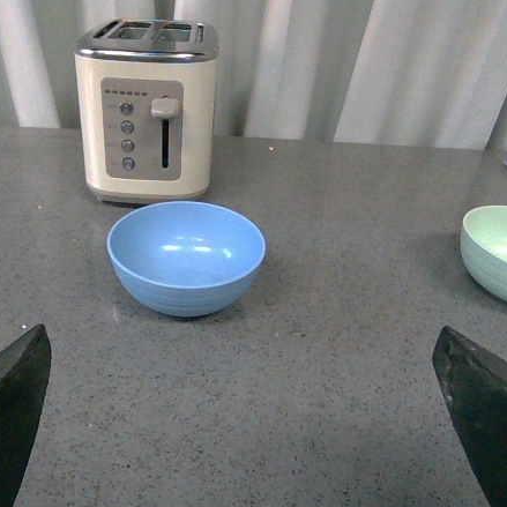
Question: How far off are the gripper fingertips from the blue bowl at (185, 256), in centimeters? Don't use digits.
Answer: Thirty-five centimetres.

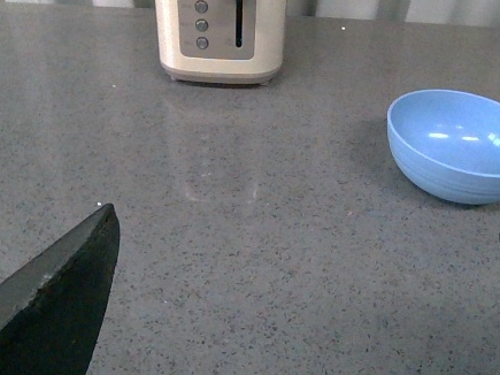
Question: How far off are the gripper fingertips from the blue bowl at (469, 144), in centimeters? Don't use digits.
Answer: Thirty-nine centimetres.

